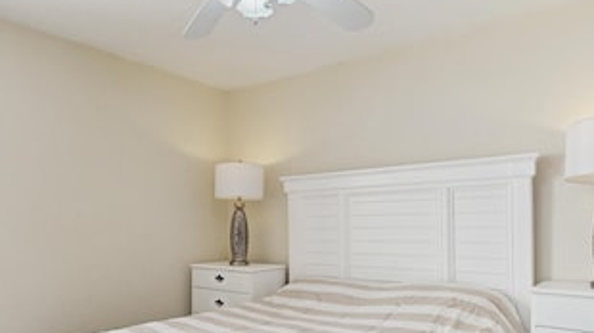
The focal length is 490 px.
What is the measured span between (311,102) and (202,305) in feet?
5.58

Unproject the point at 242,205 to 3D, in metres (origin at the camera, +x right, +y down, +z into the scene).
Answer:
(-0.45, 0.32, 3.82)

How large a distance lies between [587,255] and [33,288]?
2978mm

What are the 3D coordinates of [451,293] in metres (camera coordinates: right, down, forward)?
(0.79, 0.68, 2.59)

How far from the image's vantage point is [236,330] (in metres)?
2.18

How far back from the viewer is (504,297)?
2621 mm

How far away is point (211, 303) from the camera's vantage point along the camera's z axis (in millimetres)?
3391

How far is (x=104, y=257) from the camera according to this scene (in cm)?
301

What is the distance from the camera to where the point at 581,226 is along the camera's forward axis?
261cm

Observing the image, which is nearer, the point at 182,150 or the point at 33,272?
the point at 33,272

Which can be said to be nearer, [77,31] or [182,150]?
[77,31]

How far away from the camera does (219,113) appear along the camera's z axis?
161 inches

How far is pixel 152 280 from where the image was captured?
3.30 meters

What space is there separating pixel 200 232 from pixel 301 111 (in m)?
1.22

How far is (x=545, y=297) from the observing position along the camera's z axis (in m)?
2.27

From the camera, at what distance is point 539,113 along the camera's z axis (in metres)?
2.83

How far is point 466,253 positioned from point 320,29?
5.04 ft

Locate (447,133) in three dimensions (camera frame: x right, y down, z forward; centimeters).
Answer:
(88, -18, 309)

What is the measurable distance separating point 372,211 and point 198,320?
136 cm

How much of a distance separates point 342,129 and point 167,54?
1.29m

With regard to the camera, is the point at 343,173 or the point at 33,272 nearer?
the point at 33,272
